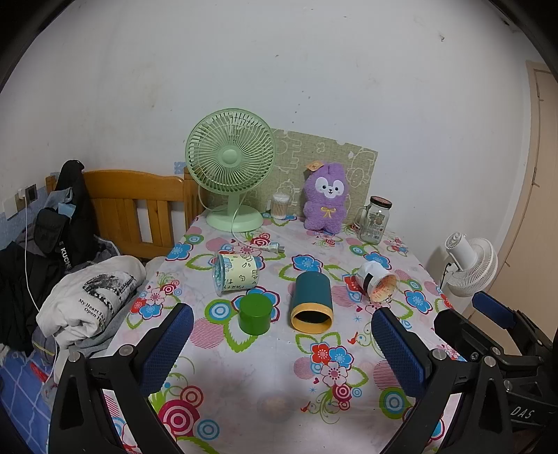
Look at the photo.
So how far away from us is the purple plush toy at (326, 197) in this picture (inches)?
24.6
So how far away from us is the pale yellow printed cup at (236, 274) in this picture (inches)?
14.0
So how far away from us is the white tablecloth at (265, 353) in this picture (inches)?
11.2
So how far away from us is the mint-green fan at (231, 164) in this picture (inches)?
18.0
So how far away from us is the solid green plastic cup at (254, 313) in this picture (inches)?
11.6
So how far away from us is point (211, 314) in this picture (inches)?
13.1
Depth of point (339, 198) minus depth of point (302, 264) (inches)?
5.3
